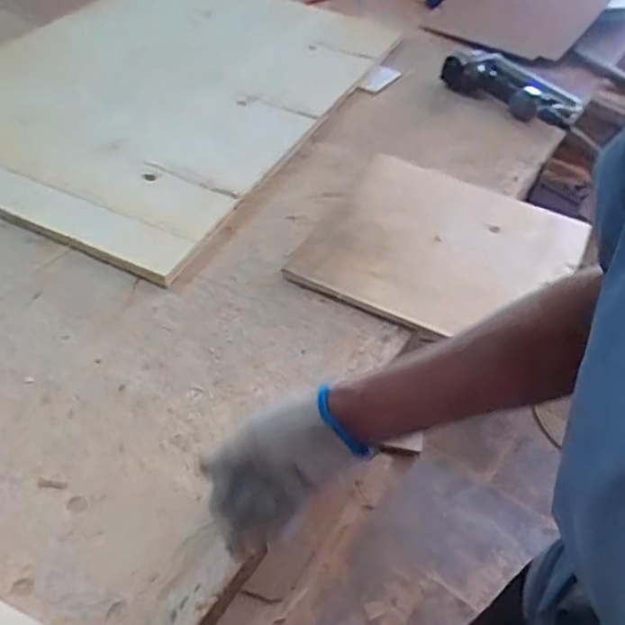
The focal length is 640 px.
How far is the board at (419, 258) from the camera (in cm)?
87.2
